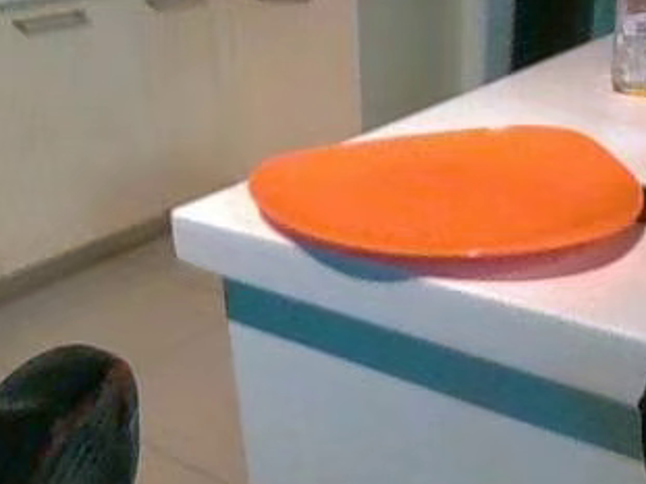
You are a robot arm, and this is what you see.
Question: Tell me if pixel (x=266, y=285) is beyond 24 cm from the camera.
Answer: Yes

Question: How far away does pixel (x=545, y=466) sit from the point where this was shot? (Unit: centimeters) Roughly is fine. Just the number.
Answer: 41

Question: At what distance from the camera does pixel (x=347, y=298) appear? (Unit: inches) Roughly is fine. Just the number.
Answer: 17

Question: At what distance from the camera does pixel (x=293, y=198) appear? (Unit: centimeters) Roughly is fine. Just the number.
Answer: 51

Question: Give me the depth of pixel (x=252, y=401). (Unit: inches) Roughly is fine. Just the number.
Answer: 22

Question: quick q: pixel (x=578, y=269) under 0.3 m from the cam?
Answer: No

